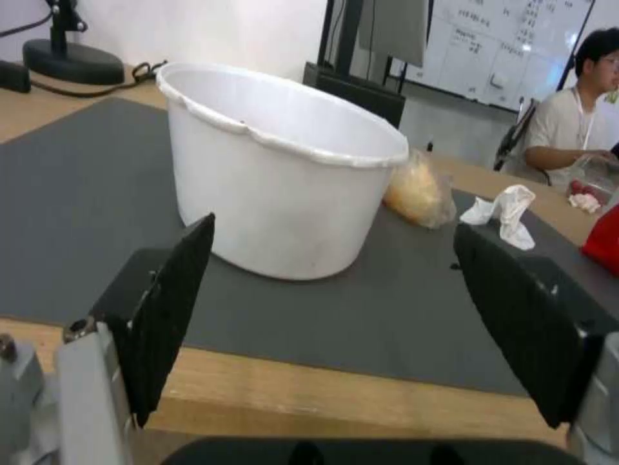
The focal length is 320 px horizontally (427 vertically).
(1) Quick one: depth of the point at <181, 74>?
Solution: 0.298 meters
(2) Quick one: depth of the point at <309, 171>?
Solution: 0.205 meters
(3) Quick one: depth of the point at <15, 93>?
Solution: 0.409 meters
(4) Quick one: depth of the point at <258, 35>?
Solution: 0.718 meters
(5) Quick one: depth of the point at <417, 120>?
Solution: 3.039 meters
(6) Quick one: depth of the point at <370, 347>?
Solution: 0.223 meters
